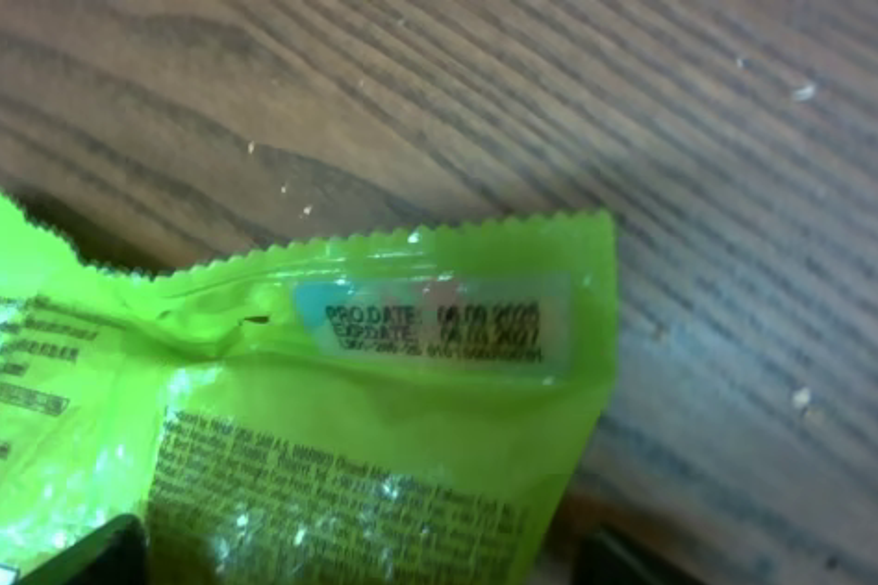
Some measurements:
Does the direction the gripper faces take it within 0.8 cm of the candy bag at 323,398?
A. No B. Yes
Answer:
A.
